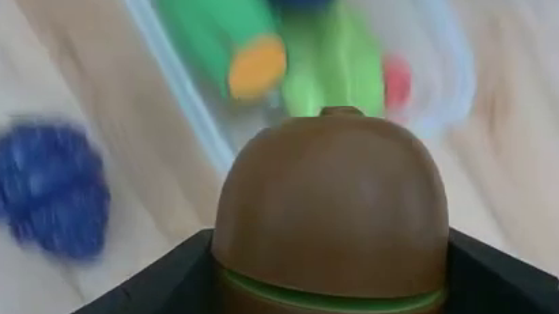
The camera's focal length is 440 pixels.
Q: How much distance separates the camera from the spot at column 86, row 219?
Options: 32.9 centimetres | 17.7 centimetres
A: 17.7 centimetres
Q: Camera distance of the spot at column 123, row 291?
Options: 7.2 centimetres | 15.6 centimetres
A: 7.2 centimetres
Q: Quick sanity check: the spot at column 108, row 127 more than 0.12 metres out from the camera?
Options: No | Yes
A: Yes
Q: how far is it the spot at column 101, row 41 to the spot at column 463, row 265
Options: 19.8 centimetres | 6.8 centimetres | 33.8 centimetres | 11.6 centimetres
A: 19.8 centimetres
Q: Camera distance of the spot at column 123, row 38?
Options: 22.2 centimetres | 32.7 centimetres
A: 22.2 centimetres
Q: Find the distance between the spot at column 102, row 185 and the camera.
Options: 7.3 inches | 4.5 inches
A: 7.3 inches
